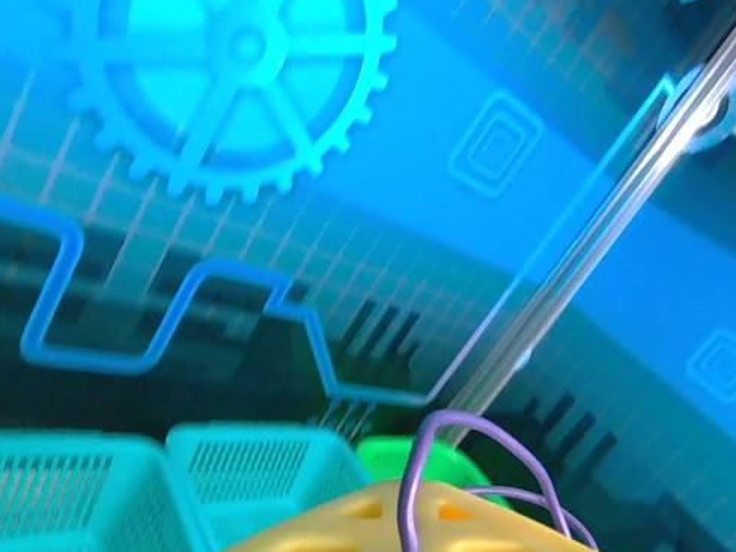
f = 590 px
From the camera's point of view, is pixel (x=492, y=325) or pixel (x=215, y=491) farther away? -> Pixel (x=492, y=325)
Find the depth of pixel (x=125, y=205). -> Approximately 0.523 m
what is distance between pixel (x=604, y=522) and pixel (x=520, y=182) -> Approximately 0.491 m
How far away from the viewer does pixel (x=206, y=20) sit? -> Approximately 0.473 m
